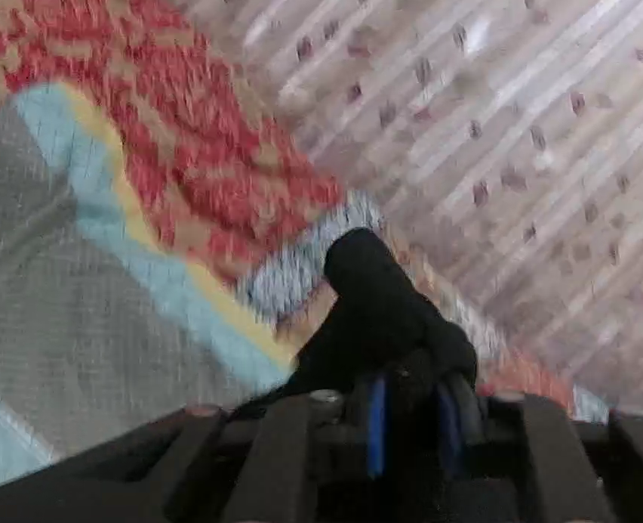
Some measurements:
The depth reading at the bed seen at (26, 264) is 58.0 cm.
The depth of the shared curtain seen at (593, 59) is 106.6 cm.
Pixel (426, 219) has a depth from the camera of 126.7 cm.
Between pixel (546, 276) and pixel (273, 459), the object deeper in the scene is pixel (546, 276).
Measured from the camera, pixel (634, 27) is 102.1 cm away.
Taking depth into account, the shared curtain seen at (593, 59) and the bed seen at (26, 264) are 113.2 cm apart.
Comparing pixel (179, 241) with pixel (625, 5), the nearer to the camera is pixel (179, 241).
